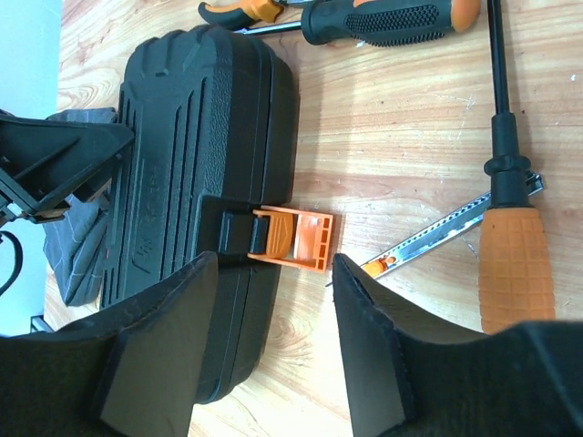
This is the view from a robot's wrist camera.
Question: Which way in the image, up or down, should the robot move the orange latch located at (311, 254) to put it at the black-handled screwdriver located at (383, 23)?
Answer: Up.

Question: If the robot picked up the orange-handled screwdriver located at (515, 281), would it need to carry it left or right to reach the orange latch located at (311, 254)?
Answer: Left.

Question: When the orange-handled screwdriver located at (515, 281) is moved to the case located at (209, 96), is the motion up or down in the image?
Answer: Up.

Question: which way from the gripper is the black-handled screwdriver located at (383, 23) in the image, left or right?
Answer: Right.

